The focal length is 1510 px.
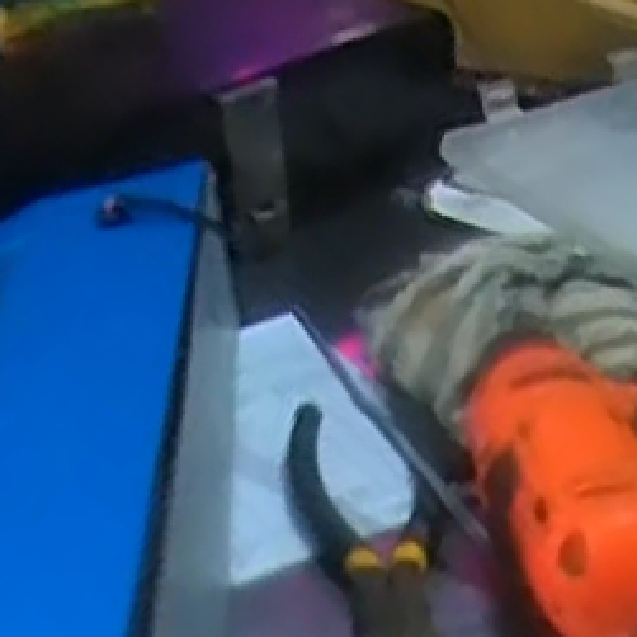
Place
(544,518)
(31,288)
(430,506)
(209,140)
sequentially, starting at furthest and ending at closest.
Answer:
(209,140), (31,288), (430,506), (544,518)

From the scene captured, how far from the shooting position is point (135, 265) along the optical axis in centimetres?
48.1

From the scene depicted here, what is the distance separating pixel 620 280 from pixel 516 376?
13.7 cm

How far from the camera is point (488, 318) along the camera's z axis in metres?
0.530

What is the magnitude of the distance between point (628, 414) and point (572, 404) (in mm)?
17

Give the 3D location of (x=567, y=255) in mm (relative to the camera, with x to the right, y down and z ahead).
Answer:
(96, -24, 575)

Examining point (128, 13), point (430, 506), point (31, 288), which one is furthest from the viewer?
point (128, 13)

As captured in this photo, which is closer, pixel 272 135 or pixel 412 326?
pixel 412 326

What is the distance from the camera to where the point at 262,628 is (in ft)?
1.436

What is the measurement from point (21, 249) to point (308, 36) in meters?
0.282

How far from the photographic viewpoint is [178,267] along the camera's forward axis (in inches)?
18.31

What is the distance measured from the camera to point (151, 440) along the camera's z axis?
1.247 feet

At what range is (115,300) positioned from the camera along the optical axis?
1.528ft

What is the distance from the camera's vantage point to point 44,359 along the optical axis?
1.493 feet

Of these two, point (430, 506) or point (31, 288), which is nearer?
point (430, 506)

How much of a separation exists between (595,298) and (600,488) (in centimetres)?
17.1

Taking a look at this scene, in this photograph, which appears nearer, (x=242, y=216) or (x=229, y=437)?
(x=229, y=437)

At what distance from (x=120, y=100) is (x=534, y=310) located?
0.258 meters

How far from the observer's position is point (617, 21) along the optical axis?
98.6 cm

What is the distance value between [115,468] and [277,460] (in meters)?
0.139

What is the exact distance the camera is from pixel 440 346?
0.526 metres

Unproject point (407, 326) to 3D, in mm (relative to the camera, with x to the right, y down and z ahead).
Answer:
(32, 3, 538)

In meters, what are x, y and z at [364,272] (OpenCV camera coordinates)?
(0.020, -0.020, 0.674)
